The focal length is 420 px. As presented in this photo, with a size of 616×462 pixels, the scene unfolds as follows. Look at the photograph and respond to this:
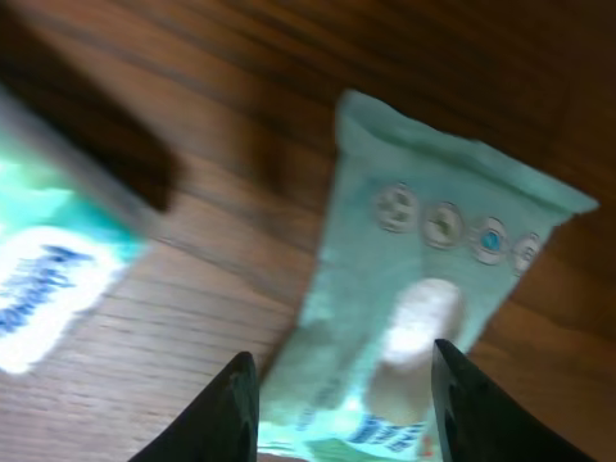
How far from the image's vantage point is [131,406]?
15.0cm

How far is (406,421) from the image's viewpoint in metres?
0.169

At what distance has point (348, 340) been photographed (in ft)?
0.516

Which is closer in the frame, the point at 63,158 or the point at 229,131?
the point at 63,158

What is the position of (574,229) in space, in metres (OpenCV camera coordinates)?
(0.108, -0.001, 0.162)

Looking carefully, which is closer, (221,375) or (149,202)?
(221,375)

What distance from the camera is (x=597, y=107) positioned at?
148mm

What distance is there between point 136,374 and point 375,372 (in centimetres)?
8.7

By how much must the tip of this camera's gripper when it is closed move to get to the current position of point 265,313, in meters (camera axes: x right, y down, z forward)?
(-0.020, -0.005, 0.054)

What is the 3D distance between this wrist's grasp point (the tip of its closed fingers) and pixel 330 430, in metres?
0.083

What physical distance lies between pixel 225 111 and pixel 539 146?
0.370 ft

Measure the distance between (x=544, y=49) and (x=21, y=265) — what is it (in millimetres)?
170

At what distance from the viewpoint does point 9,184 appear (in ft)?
0.320

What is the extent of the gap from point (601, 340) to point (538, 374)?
0.111 ft

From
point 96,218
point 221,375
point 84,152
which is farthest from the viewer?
point 84,152

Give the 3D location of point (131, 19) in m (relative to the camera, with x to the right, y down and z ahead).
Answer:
(-0.048, -0.058, 0.116)

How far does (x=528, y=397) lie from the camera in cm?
18.4

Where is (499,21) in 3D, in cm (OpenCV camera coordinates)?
(6.3, -6.9, 13.3)

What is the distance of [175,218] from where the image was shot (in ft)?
0.439

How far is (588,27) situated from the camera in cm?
13.9

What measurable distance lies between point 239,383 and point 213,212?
0.232ft

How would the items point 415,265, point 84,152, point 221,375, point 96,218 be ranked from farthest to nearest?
point 415,265
point 84,152
point 96,218
point 221,375

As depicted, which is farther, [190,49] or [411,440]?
[411,440]

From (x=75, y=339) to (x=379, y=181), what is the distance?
11.3 centimetres

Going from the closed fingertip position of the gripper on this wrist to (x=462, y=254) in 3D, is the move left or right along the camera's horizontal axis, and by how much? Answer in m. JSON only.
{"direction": "right", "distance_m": 0.054}

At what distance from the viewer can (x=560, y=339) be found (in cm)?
17.8

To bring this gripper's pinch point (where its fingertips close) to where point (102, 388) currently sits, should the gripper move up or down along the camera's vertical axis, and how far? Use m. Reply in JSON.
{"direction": "down", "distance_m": 0.019}
